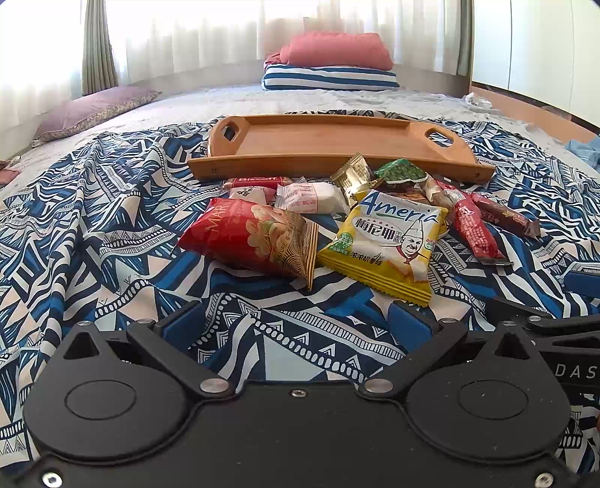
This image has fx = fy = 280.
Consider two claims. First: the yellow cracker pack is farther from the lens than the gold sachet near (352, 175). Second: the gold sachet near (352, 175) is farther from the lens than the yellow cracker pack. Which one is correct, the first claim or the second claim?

the second claim

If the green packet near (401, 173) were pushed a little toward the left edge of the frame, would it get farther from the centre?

no

